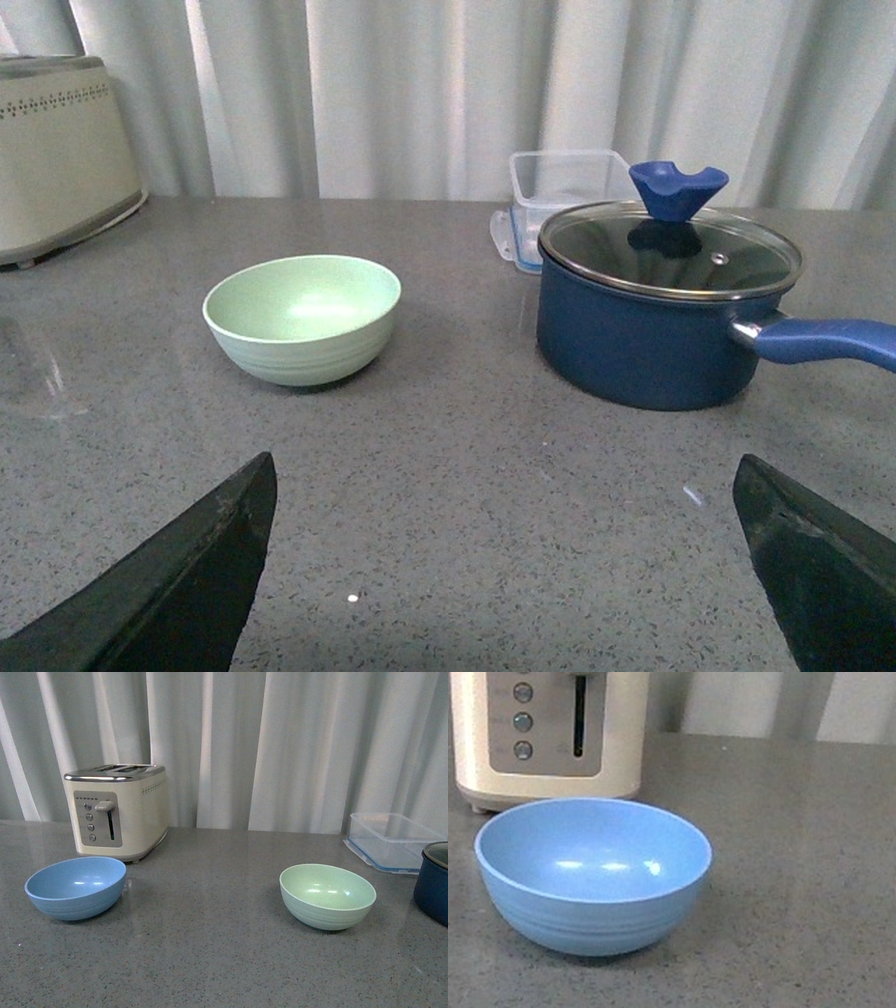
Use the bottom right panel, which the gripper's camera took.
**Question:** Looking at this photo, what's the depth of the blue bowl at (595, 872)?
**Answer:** 45.4 centimeters

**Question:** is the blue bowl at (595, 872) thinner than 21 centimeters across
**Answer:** yes

